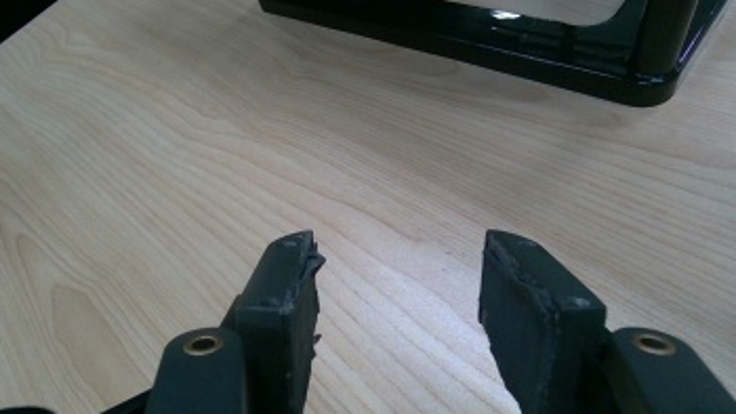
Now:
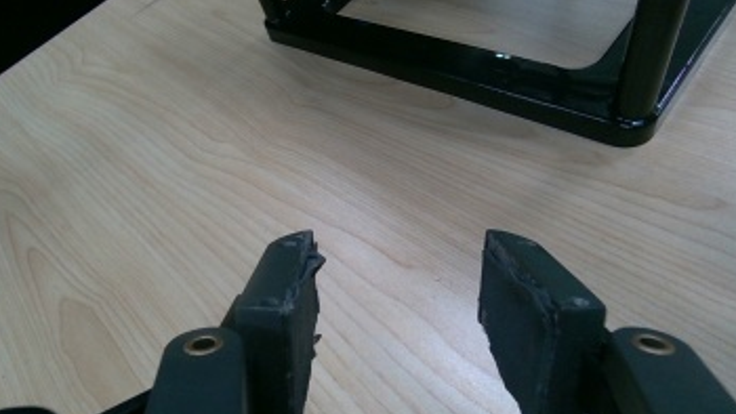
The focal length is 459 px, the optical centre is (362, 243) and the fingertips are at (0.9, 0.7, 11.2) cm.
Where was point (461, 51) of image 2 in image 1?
[467, 12]
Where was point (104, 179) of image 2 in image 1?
[93, 161]
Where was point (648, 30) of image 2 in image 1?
out of view
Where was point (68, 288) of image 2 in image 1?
[60, 275]
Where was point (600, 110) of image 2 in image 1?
[616, 67]
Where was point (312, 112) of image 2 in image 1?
[309, 83]
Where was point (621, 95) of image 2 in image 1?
[639, 51]
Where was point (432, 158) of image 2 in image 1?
[438, 126]
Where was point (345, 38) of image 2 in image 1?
[342, 5]
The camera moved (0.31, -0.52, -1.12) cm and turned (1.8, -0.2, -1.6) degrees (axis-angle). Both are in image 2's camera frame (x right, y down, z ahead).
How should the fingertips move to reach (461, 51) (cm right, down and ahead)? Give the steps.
In image 1: (467, 12)
Lens distortion: small
With the camera's turn undone = (467, 12) rotated by (-1.8, 0.2, 1.6) degrees = (473, 33)
Parallax in y = 33 - 51 = -18 px
Pixels from centre = 33 - 243 = -210 px
Depth = (focal length * move down - pixels from centre * move ahead) / parallax = (459 * (-0.52) - (-210) * (-1.12)) / (-18) = (-238.68 - 235.2) / (-18) = -473.88 / (-18) = 26.3 cm
Right of the camera = (x - centre x) * depth / focal length = (461 - 362) * 26.3 / 459 = 5.7 cm
Down from the camera = (y - centre y) * depth / focal length = (51 - 243) * 26.3 / 459 = -11.0 cm
Offset = (right, down, depth) - fingertips = (5.7, -11.0, 26.3) - (0.9, 0.7, 11.2) = (4.8, -11.7, 15.1) cm
Would closing now pinch that exact spot? no
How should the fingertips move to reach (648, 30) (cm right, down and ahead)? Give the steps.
In image 1: out of view, so can't triangulate
Estimated depth ≈ 16.9 cm
Right of the camera ≈ 10.7 cm
Down from the camera ≈ -7.9 cm
Offset = (right, down, depth) - fingertips = (10.7, -7.9, 16.9) - (0.9, 0.7, 11.2) = (9.8, -8.6, 5.7) cm
Would closing now pinch that exact spot? no
